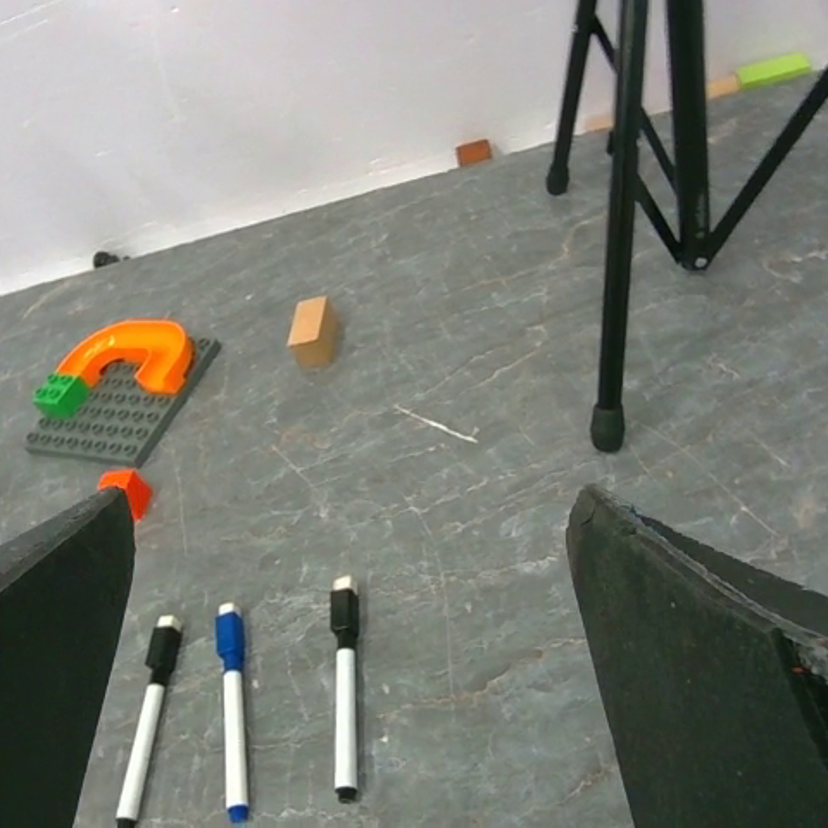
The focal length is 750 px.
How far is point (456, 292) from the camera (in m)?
0.551
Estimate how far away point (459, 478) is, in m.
0.434
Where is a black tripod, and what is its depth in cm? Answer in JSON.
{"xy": [694, 245], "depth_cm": 46.0}
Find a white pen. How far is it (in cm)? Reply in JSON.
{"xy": [161, 656], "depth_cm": 40.8}
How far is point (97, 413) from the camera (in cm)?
59.2
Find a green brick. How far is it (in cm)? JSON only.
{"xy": [785, 68], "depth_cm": 59.6}
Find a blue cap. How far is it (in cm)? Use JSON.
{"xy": [226, 621], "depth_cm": 40.7}
